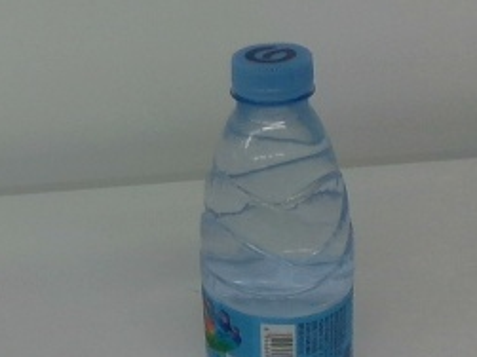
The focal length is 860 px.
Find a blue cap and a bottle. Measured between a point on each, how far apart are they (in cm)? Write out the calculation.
Blue cap: pixel (272, 65), depth ≈ 30.9 cm
Bottle: pixel (276, 242), depth ≈ 33.1 cm
Difference across the image ≈ 6.6 cm
Depth difference = 33.1 - 30.9 = 2.2 cm
Distance = √(difference across the image² + depth difference²) = √(6.6² + 2.2²) = 7.0 cm
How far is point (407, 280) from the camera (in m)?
0.468
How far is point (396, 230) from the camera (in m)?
0.515
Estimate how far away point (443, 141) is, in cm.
64.9
